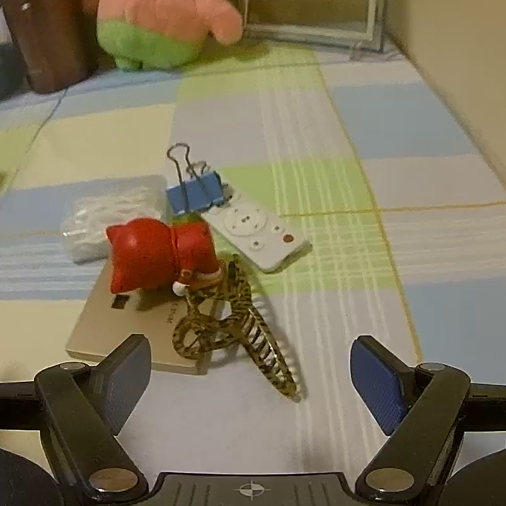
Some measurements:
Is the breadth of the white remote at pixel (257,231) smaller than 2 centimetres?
nope

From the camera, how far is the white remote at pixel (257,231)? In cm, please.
33.0

